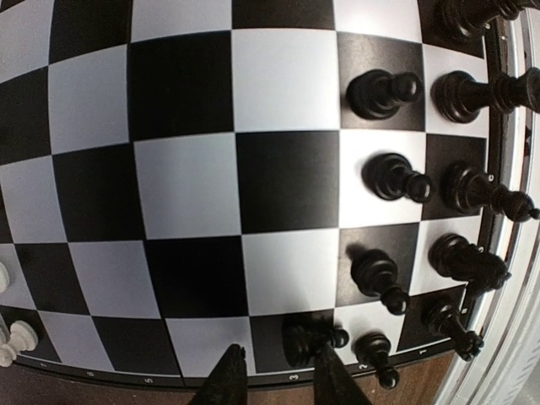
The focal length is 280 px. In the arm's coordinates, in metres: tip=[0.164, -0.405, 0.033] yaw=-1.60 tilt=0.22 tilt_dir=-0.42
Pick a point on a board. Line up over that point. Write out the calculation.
Board: at (188, 204)
Spot straight below the gripper: (280, 351)
Gap right in the image ≈ -0.029 m
Gap up in the image ≈ 0.055 m
Image right, in the arm's axes = (cos(yaw), sin(yaw)) = (cos(-1.60), sin(-1.60)) = (-0.029, -1.000)
Image up, in the arm's axes = (-sin(yaw), cos(yaw)) = (1.000, -0.029)
Move = gap right × image right + gap up × image up = -0.029 × (-0.029, -1.000) + 0.055 × (1.000, -0.029) = (0.056, 0.027) m
New position = tip + move = (0.164, -0.405) + (0.056, 0.027) = (0.220, -0.378) m
Length of the move = √(0.056² + 0.027²) = 0.062 m
Already lined up (within 0.02 m)? 0.062 ≥ 0.02, so no
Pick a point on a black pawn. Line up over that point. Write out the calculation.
Black pawn: at (377, 93)
Spot straight below the gripper: (280, 351)
Gap right in the image ≈ 0.026 m
Gap up in the image ≈ 0.089 m
Image right, in the arm's axes = (cos(yaw), sin(yaw)) = (cos(-1.60), sin(-1.60)) = (-0.029, -1.000)
Image up, in the arm's axes = (-sin(yaw), cos(yaw)) = (1.000, -0.029)
Move = gap right × image right + gap up × image up = 0.026 × (-0.029, -1.000) + 0.089 × (1.000, -0.029) = (0.088, -0.029) m
New position = tip + move = (0.164, -0.405) + (0.088, -0.029) = (0.252, -0.434) m
Length of the move = √(0.088² + (-0.029)²) = 0.093 m
Already lined up (within 0.02 m)? 0.093 ≥ 0.02, so no
